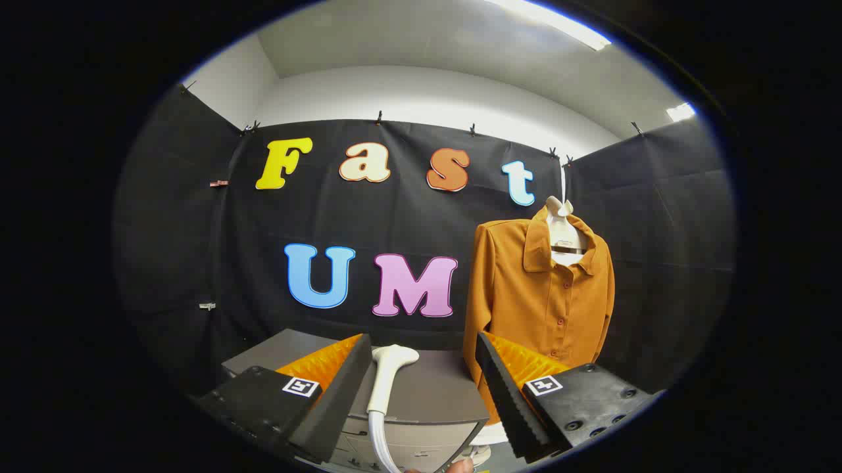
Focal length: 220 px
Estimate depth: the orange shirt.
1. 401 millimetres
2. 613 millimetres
1
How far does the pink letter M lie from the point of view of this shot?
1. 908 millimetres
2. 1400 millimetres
1
